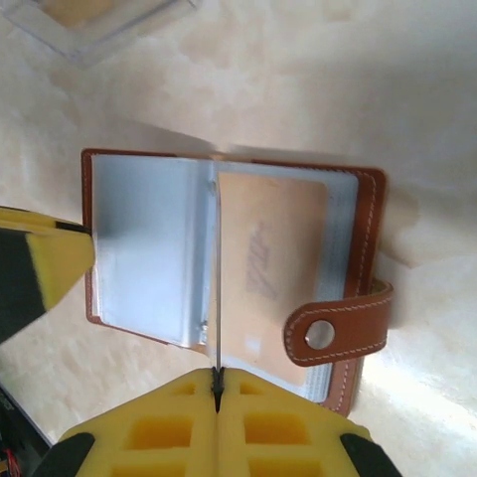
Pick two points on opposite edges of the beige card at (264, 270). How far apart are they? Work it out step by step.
Physical size ~ 8.4 cm
Edges: (255, 367), (274, 178)
Apparent size = sqrt((274 - 255)**2 + (367 - 178)**2) = 190 px
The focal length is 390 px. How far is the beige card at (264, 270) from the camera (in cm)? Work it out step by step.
Distance from the camera = focal length * physical size / apparent size = 390 * 8.4 / 190 = 17.2 cm
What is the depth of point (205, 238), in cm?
18.8
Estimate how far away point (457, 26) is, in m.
0.123
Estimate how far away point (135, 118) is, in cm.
22.3
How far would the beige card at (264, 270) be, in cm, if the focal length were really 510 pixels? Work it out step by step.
Distance from the camera = focal length * physical size / apparent size = 510 * 8.4 / 190 = 22.5 cm
